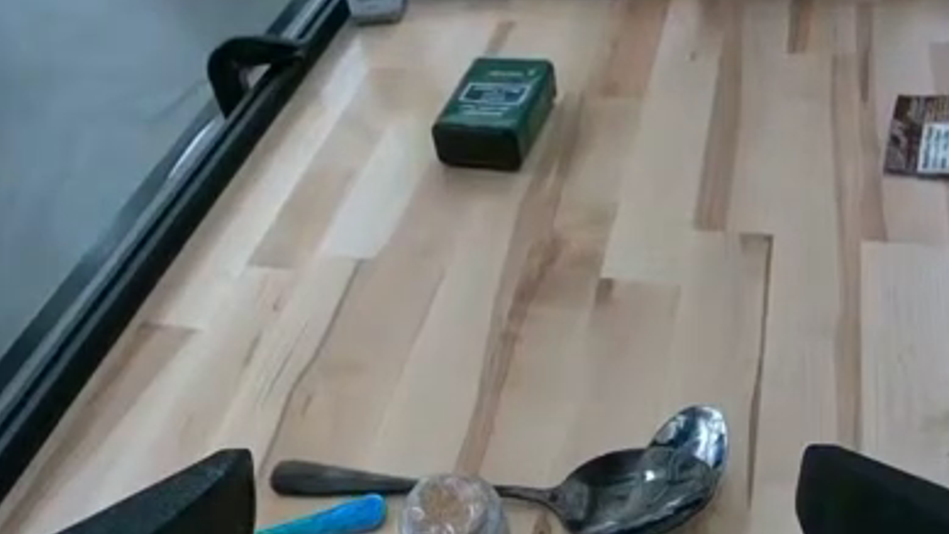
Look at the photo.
Operator: Would lining up on the blue-handled utensil @ [354, 518] mean heading right?
Robot: No
Operator: Hey, is the dark green box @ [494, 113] within 0.2 metres of your fingertips right now?
Robot: No
Operator: In the approach direction, what's the distance between the fingertips and the blue-handled utensil @ [354, 518]? Measure in m. Digits only.
Robot: 0.213
Operator: What's the image-vertical offset of the blue-handled utensil @ [354, 518] from the gripper's line in the wrist camera? Measure in m. Digits only. Use signs: + is up.
Robot: -0.142
